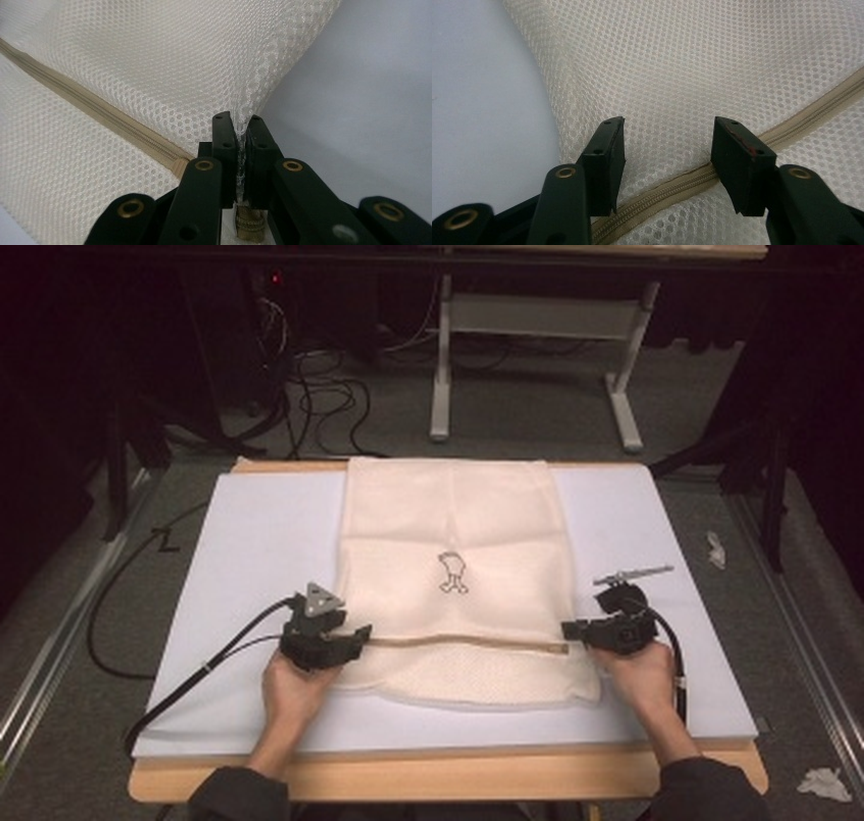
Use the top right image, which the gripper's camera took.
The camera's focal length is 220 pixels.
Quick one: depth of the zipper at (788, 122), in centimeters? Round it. 12 cm from the camera.
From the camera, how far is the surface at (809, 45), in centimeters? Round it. Its depth is about 15 cm.
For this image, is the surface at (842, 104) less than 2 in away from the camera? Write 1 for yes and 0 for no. 0
